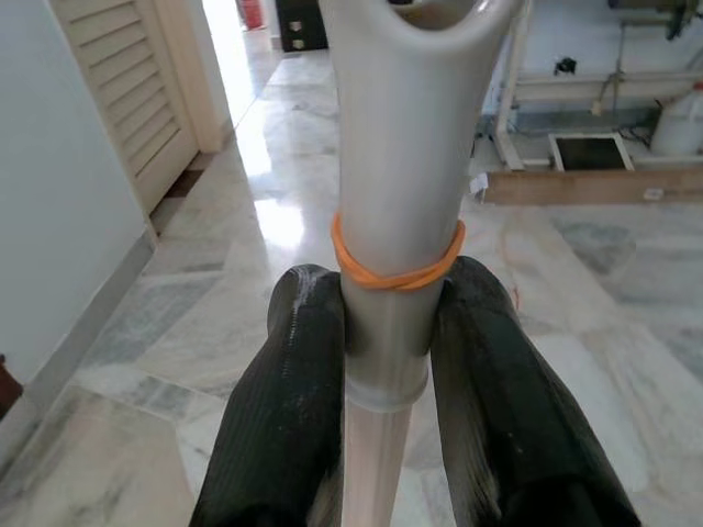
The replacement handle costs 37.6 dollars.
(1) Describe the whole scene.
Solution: A black two-fingered gripper holds a pale tubular handle with an orange band around it in the middle of the view. The floor is shiny and marble-like, with a slatted door on the left. On the right there is a white frame near the wall, with a long brown box-like object on the floor in front of it.
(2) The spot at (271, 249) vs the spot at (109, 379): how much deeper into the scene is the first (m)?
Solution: 0.351 m
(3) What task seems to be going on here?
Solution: A gripper seems to be holding or moving a pale, pole-like handle in a room.
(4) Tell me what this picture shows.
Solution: Two black gripper fingers are closed around a pale plastic handle with an orange band on it, above a shiny tiled floor.
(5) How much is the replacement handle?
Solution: 37.6 dollars
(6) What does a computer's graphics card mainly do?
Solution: It processes and produces the images shown on the screen.
